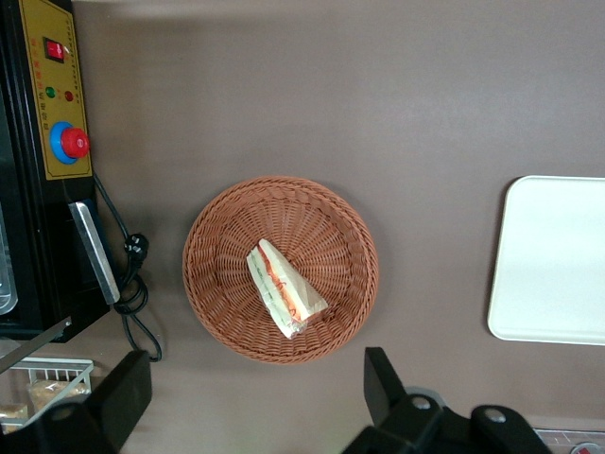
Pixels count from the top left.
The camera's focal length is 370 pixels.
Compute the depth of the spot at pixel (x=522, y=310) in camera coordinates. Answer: 23.1 in.
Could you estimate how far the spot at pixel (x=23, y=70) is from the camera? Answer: 17.1 in.
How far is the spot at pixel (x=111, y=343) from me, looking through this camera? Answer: 25.7 in.
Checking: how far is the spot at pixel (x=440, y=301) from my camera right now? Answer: 23.4 in.
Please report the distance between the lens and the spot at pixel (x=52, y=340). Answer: 20.4 in.
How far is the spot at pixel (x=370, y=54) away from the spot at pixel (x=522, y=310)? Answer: 18.2 in.
